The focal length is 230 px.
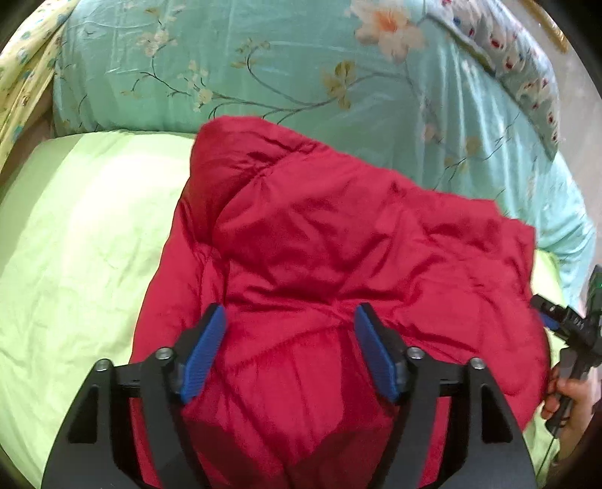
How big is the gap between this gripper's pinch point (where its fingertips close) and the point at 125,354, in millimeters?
140

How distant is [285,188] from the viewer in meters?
0.123

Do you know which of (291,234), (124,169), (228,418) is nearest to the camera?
(228,418)

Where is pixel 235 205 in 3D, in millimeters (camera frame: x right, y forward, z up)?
(-31, 125, 23)

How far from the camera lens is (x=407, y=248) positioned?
0.135 m

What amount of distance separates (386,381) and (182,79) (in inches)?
14.19

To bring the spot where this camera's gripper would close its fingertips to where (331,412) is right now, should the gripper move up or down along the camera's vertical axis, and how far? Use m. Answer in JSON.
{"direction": "down", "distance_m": 0.044}

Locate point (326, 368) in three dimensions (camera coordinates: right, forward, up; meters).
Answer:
(0.017, 0.102, -0.060)

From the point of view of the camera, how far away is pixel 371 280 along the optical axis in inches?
5.08

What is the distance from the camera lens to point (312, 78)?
23.4cm

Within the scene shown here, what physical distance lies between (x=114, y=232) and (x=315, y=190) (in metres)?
0.202

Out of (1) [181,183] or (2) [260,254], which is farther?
(1) [181,183]

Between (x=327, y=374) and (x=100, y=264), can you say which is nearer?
(x=327, y=374)

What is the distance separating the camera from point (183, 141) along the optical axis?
0.912ft

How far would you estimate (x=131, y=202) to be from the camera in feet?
0.682

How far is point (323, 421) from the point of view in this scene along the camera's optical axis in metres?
0.086

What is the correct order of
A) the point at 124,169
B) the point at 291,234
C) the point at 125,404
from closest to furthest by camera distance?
the point at 125,404 < the point at 291,234 < the point at 124,169

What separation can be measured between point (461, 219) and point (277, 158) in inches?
5.82

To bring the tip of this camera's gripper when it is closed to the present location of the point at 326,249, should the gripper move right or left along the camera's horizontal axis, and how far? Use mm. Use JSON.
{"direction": "right", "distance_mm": 20}

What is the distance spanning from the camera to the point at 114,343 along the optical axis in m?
0.135

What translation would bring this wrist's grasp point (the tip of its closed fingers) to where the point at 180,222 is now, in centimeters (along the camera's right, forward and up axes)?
(-7.1, 0.8, 5.0)

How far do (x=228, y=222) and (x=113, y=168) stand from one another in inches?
9.45

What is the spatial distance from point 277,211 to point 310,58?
23.3 cm

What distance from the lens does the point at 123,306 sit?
156 mm

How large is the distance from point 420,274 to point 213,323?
126mm

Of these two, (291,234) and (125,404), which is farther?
(291,234)

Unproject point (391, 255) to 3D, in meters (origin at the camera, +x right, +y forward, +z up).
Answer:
(0.062, 0.133, -0.006)
